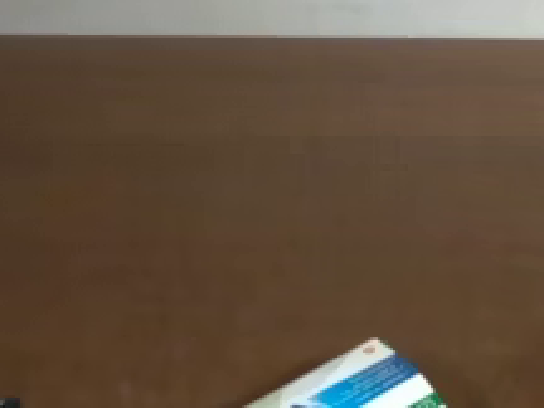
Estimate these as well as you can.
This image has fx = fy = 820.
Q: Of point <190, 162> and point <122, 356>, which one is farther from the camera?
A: It would be point <190, 162>.
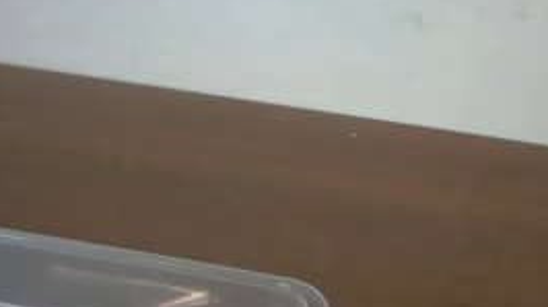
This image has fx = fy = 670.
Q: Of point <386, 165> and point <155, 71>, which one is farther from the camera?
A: It would be point <155, 71>.
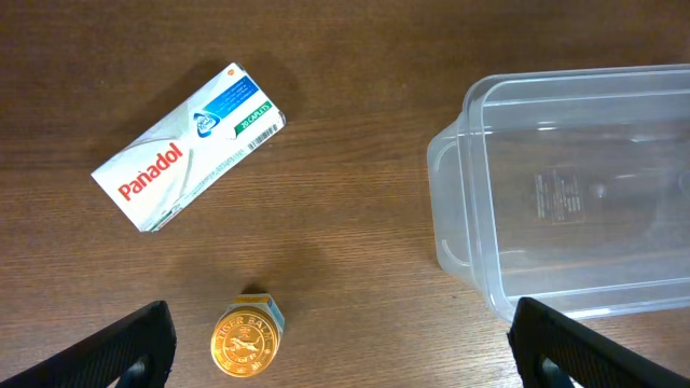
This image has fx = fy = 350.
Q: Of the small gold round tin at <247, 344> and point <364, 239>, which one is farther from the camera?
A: It would be point <364, 239>.
